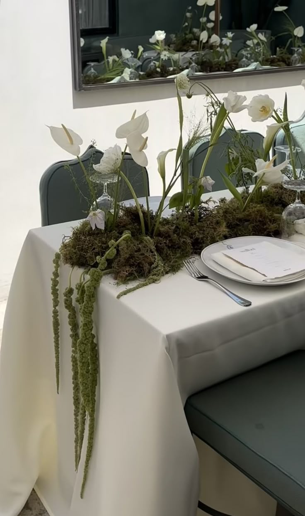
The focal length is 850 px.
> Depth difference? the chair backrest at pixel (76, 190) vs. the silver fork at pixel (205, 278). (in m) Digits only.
0.81
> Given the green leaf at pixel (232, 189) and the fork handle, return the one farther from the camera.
green leaf
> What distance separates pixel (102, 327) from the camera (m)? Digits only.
2.14
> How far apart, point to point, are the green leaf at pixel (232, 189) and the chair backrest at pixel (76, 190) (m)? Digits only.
0.72
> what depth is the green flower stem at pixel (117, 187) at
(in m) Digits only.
2.21
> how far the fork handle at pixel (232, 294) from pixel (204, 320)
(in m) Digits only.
0.13
